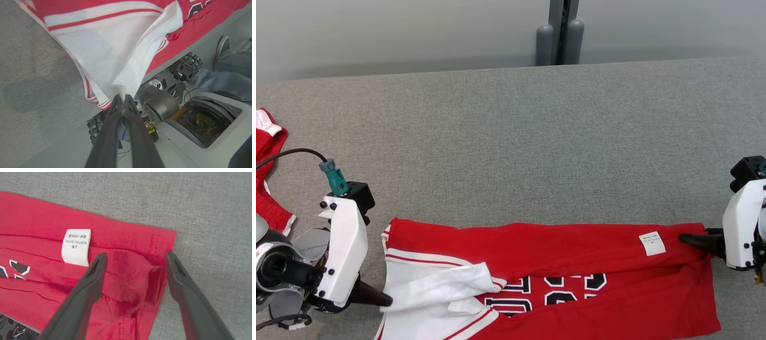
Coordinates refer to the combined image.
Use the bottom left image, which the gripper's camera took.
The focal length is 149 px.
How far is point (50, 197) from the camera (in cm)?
13.7
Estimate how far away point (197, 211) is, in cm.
10.6
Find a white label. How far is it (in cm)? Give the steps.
Position in the image: (76, 246)
Edge pixels: (74, 264), (77, 229)
Size in pixels = √((77 - 74)² + (264 - 229)²) = 35 px
True size ≈ 3.0 cm
Distance = focal length × true size / size in pixels = 149 × 3.0 / 35 = 12.8 cm
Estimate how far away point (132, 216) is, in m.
0.12
